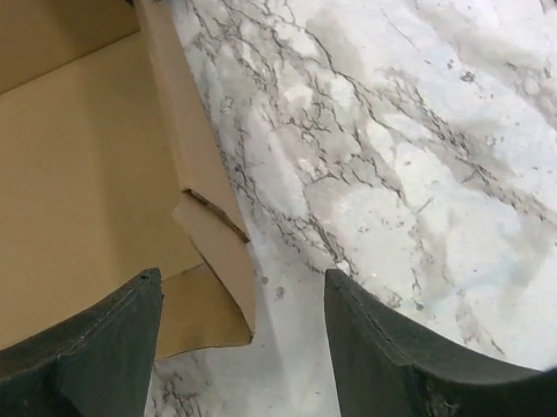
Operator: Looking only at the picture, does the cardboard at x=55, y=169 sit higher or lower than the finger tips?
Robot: The cardboard at x=55, y=169 is higher in the picture.
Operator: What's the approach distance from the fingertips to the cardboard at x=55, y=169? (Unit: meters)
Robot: 0.133 m from the fingertips.
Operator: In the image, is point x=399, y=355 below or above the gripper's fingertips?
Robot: Point x=399, y=355 appears below the gripper's fingertips in the image.
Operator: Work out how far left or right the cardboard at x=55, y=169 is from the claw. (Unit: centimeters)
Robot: Around 12.5 cm left.
